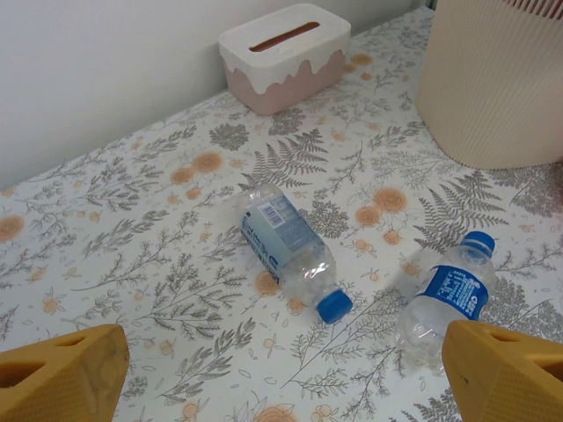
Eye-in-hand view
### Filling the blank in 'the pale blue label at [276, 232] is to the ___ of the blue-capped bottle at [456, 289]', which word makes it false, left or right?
Right.

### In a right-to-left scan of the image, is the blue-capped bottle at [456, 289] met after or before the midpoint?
Before.

